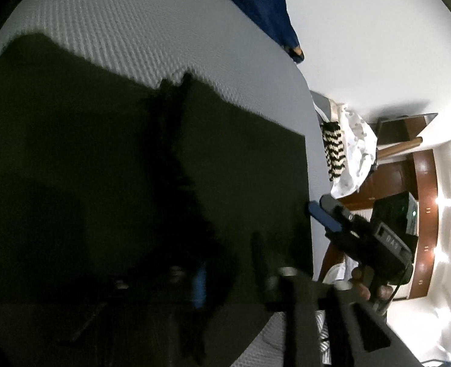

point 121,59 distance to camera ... 0.096 m
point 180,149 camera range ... 0.125 m
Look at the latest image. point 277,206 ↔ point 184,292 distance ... 0.127 m
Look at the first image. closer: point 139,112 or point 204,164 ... Point 139,112
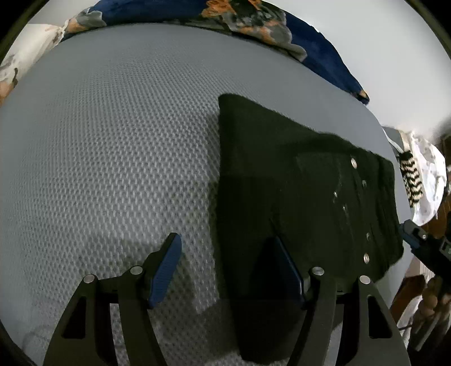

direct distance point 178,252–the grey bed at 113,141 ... 0.118 m
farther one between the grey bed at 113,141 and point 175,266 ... The grey bed at 113,141
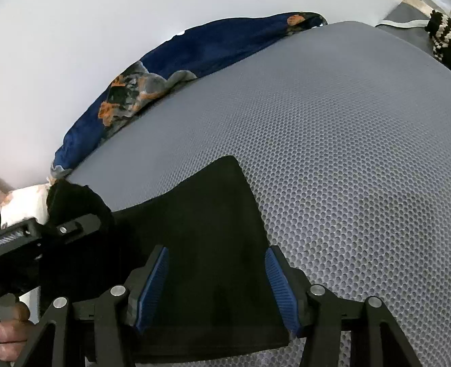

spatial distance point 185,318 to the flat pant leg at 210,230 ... 0.091 m
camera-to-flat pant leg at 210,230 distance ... 0.207 m
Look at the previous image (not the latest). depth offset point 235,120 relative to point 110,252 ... 0.038 m
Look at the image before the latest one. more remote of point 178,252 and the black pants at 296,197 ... The black pants at 296,197
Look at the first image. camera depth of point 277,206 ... 0.173 m
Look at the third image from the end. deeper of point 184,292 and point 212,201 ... Point 212,201
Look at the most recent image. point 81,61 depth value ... 0.432 m
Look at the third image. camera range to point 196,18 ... 0.420 m
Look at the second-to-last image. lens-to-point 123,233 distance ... 0.115 m
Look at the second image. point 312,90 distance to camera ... 0.297 m
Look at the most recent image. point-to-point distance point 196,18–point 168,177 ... 0.443 m
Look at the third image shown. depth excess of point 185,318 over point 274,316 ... 0.023 m
